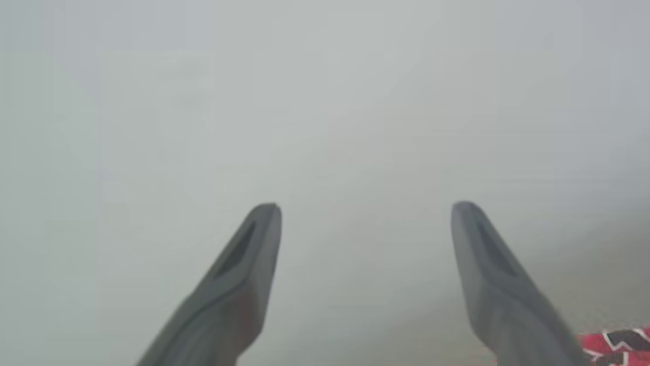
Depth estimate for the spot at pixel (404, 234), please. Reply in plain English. Estimated at 54.3 cm.
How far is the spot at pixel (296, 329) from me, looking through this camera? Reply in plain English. Somewhere near 56.8 cm.
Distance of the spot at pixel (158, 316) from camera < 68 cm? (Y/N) Y.
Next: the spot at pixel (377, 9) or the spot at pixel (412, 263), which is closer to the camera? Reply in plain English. That's the spot at pixel (377, 9).
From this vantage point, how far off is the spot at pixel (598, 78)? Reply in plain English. Depth: 50.7 cm.
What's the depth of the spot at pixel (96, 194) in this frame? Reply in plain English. Looks like 49.3 cm.
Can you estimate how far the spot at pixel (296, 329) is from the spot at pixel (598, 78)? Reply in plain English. Around 50.7 cm, point to point.
